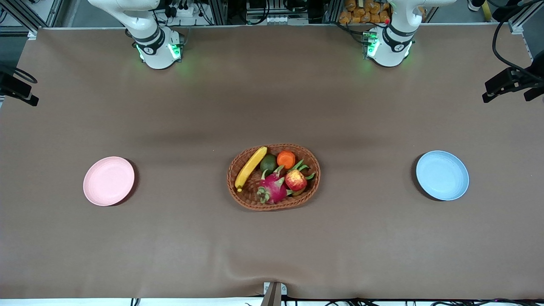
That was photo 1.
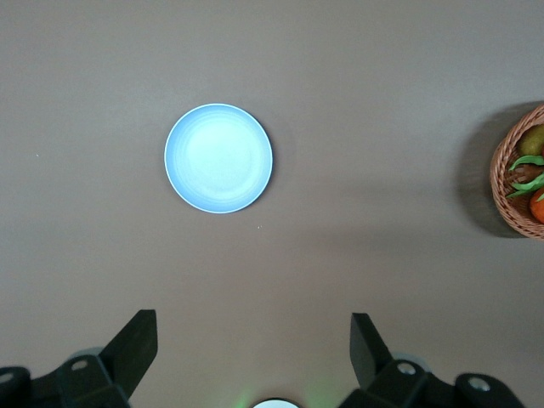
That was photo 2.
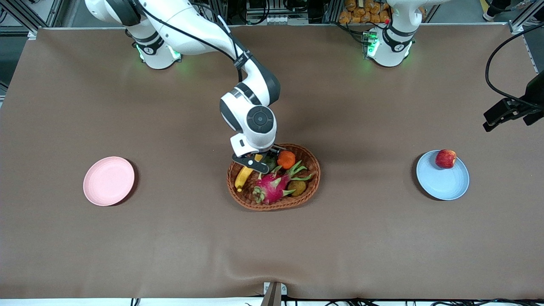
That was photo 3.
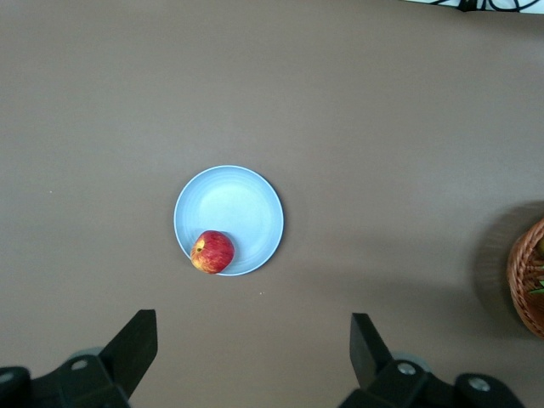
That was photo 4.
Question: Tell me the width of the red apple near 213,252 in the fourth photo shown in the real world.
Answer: 7.2 cm

